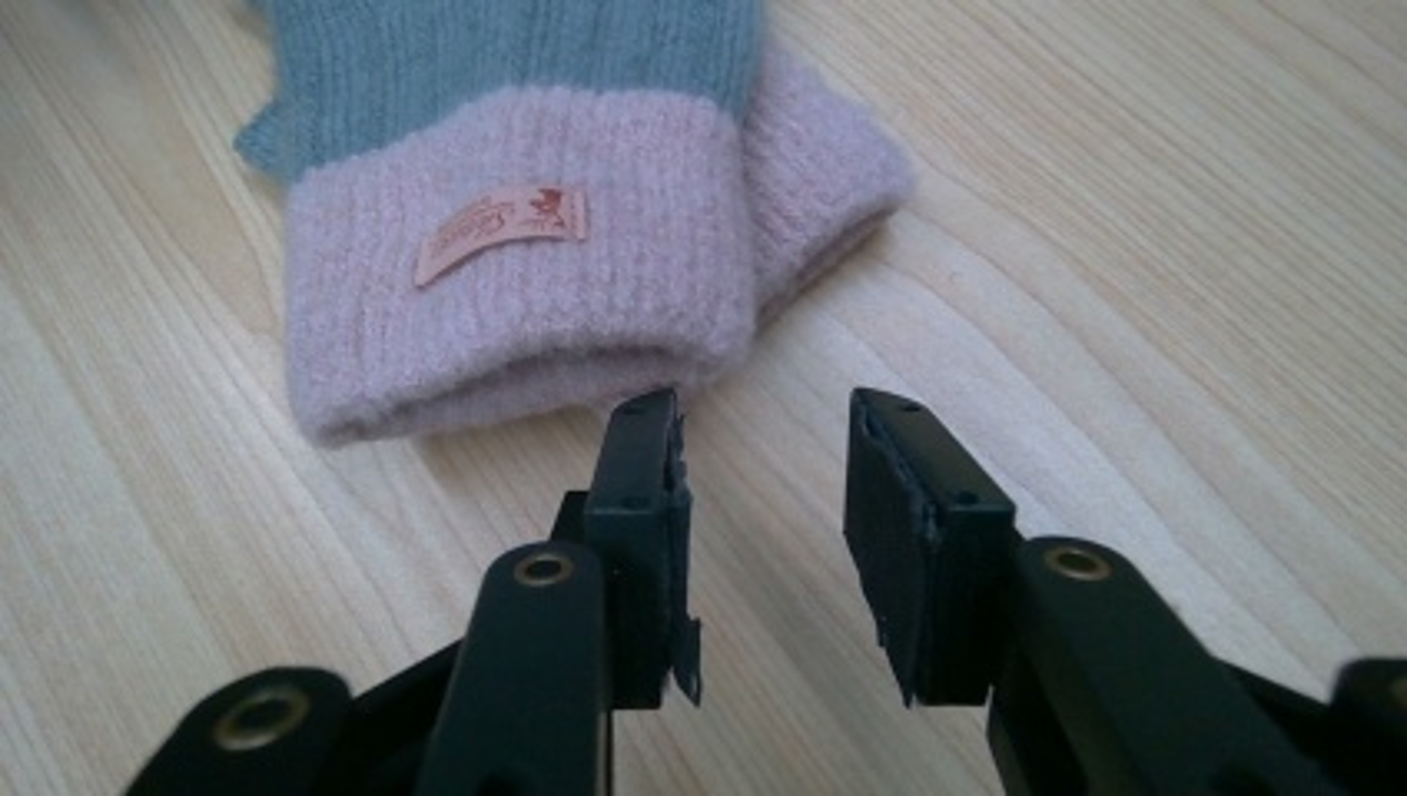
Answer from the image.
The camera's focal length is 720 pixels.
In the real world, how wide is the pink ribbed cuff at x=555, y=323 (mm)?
80 mm.

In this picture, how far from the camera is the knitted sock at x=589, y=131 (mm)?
128 mm.

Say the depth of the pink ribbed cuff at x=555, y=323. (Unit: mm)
111 mm.

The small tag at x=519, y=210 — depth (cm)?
11.8 cm.

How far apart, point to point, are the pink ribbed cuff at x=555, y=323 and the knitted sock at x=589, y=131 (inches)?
1.6 in.

